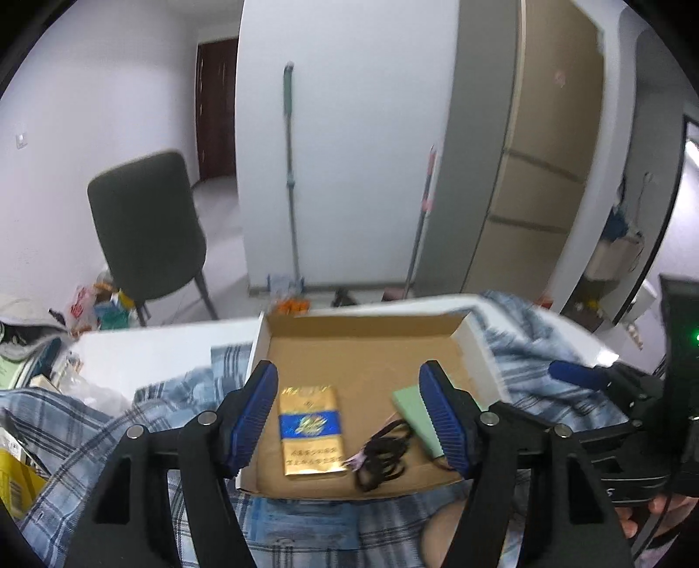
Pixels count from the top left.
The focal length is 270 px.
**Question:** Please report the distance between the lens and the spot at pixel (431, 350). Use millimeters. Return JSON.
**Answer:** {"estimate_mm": 316}

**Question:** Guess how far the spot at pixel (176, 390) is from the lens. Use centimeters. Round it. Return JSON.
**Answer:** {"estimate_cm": 23}

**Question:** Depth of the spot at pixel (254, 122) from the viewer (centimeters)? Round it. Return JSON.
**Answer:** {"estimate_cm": 94}

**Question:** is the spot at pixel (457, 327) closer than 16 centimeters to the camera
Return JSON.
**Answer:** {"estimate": false}

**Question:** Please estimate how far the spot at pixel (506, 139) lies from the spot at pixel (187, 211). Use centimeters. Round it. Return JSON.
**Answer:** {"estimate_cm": 113}

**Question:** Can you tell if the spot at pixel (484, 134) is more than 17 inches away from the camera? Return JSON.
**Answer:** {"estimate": true}

